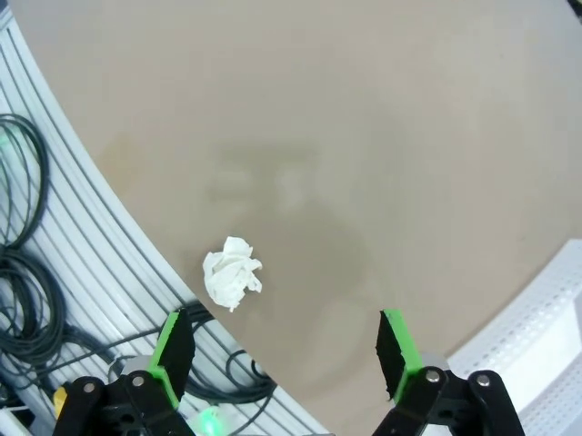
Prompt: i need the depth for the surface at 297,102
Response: 265 millimetres

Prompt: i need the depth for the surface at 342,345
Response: 298 millimetres

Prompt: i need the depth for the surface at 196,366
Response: 449 millimetres

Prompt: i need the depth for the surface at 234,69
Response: 258 millimetres

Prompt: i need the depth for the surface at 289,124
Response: 268 millimetres

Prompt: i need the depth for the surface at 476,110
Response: 271 millimetres

